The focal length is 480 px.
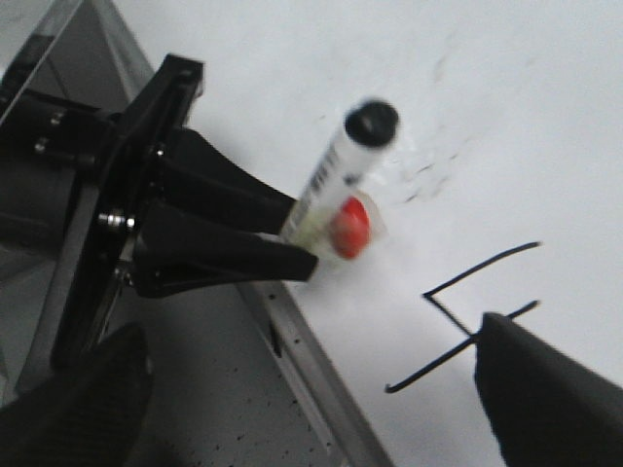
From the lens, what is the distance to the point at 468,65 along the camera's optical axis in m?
0.237

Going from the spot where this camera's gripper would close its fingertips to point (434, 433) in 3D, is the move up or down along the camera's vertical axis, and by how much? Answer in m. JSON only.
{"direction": "down", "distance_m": 0.069}

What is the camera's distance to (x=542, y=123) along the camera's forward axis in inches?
8.46

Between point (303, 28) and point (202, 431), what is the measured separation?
877mm

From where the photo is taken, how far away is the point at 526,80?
221 millimetres

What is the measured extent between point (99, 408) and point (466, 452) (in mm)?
186

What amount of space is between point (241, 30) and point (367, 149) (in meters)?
0.236

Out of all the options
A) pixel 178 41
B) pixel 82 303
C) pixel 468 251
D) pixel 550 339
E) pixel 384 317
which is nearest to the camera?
pixel 82 303

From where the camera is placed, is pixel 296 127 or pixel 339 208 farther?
pixel 296 127

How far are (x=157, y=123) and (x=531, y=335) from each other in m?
0.154

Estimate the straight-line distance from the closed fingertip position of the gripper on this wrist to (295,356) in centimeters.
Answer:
16.4

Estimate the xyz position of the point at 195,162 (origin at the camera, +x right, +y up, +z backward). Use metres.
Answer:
(-0.048, 0.024, -0.189)

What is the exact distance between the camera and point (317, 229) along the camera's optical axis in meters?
0.189

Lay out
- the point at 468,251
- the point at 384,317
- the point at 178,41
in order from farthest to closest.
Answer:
the point at 178,41 > the point at 384,317 > the point at 468,251

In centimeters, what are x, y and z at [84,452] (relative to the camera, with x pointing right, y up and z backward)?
(-3.9, -3.9, -8.2)

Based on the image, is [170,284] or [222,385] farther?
[222,385]

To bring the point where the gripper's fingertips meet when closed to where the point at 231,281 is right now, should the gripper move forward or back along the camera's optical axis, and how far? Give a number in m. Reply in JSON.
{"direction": "forward", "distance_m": 0.073}

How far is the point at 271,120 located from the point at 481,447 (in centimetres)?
21.9

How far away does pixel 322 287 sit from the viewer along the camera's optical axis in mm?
274

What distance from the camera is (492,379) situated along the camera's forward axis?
0.346ft

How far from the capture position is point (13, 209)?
6.37 inches

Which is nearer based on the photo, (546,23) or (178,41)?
(546,23)

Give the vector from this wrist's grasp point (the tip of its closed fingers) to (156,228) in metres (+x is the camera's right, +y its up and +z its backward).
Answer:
(-0.057, 0.030, -0.052)

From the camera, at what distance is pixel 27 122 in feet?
0.535

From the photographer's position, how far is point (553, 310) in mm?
206

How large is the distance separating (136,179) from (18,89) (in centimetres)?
4.9

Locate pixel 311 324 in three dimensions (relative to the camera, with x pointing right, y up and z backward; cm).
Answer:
(-0.2, -5.9, -27.7)
